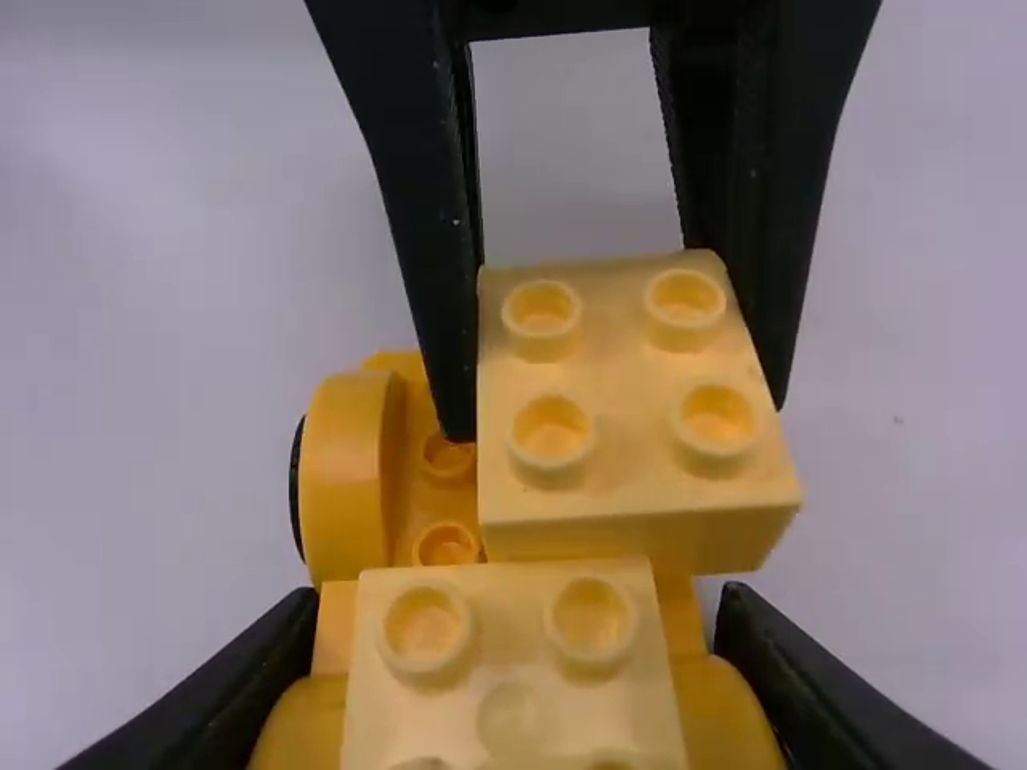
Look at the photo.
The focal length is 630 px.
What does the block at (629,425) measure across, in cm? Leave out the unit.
3.3
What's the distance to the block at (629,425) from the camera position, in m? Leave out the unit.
0.070
